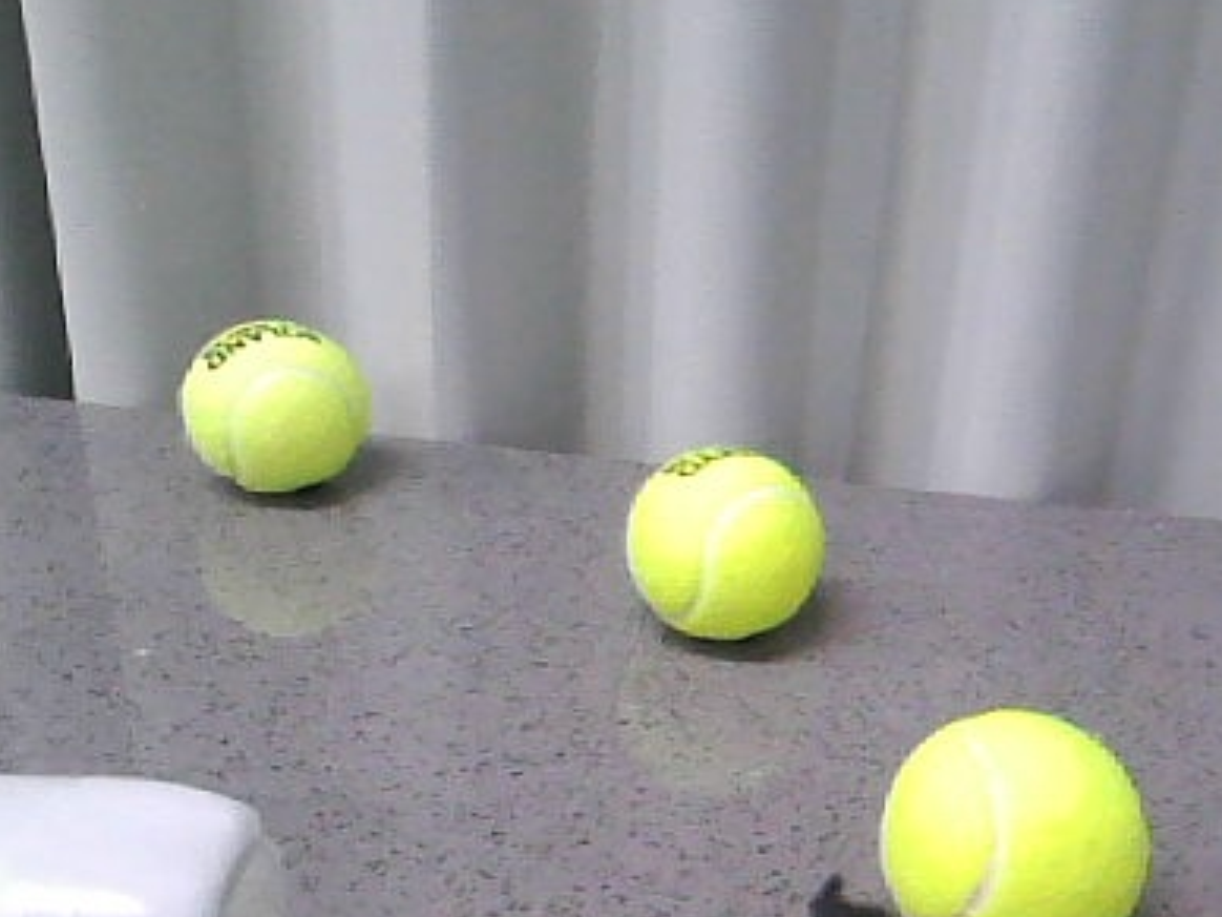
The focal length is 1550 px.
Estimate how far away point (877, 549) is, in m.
0.63
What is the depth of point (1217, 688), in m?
0.55
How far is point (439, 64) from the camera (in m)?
0.61
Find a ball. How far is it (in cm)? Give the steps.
Location: (1012, 833)
Endpoints: (883, 844), (1147, 844)
Apparent size = 1147 − 883 = 264 px
Actual size ≈ 6.5 cm
Distance = focal length × actual size ÷ apparent size = 1550 × 6.5 ÷ 264 = 38.2 cm
